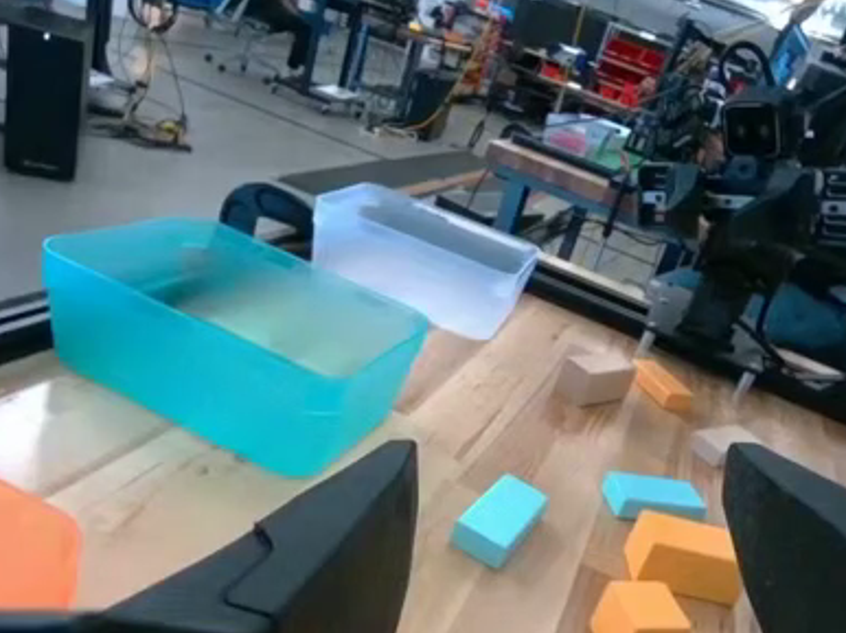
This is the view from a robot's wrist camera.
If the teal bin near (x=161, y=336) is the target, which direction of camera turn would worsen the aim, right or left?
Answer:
Right.
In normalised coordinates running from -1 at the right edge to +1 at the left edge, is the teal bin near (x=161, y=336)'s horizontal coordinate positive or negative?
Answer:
Positive.
